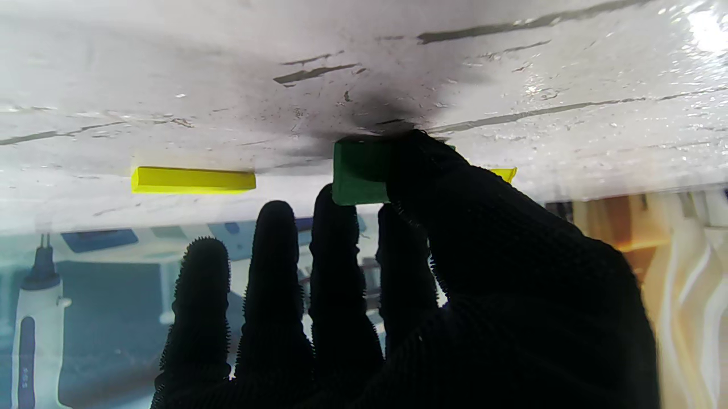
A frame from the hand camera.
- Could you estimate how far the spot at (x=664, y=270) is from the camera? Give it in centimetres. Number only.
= 126.7
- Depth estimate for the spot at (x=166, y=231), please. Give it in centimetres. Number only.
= 53.1
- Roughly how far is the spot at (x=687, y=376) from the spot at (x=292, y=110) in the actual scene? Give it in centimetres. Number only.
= 198.1
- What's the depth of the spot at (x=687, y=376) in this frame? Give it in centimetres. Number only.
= 126.2
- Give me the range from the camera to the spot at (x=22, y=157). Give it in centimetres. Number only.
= 7.9
